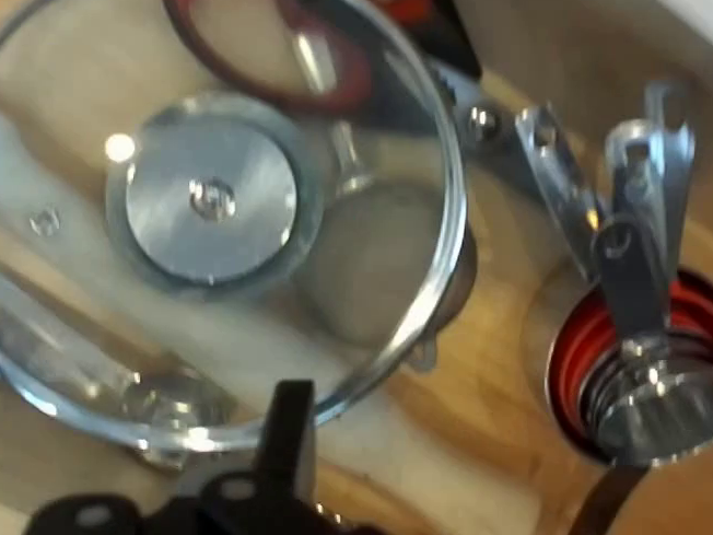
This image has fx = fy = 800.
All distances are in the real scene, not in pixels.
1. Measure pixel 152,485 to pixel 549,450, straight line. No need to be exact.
about 18 cm
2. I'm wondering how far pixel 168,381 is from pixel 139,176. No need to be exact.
about 8 cm
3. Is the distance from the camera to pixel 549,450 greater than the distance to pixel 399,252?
yes
